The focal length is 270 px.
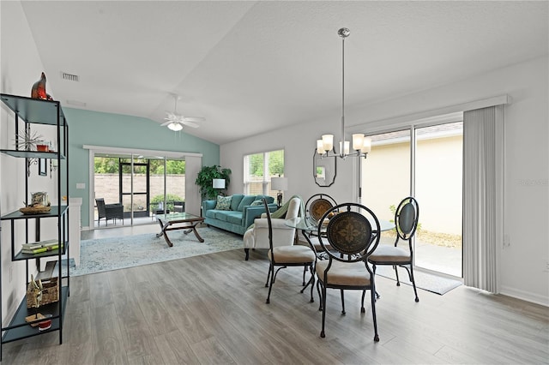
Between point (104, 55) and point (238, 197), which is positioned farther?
point (238, 197)

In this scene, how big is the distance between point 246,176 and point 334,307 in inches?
220

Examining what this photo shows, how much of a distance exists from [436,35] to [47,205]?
161 inches

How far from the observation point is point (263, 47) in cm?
358

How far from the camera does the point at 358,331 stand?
7.48ft

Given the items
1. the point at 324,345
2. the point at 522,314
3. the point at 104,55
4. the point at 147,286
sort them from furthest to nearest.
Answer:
the point at 104,55 → the point at 147,286 → the point at 522,314 → the point at 324,345

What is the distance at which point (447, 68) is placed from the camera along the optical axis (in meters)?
3.22

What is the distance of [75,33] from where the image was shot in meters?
3.48

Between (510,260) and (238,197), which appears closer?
(510,260)

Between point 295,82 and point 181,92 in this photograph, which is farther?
point 181,92

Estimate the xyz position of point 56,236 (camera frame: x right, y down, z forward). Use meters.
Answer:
(-3.30, 0.82, 4.11)

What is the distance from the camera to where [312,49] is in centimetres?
339

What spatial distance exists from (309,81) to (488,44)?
7.21 feet

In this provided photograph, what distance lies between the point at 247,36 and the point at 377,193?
305cm

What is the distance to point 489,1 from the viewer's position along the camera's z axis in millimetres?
2324

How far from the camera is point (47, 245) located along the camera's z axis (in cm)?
227

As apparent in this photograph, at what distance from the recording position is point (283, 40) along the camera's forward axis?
337 centimetres

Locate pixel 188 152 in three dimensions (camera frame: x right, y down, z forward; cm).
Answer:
(-275, -94, 866)

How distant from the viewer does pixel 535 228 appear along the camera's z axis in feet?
9.34

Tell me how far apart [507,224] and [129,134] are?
27.4 feet

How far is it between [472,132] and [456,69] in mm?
764

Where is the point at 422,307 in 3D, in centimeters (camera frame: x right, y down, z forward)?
(148, 125, 272)

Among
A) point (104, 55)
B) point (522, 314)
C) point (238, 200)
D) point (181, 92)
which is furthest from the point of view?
point (238, 200)
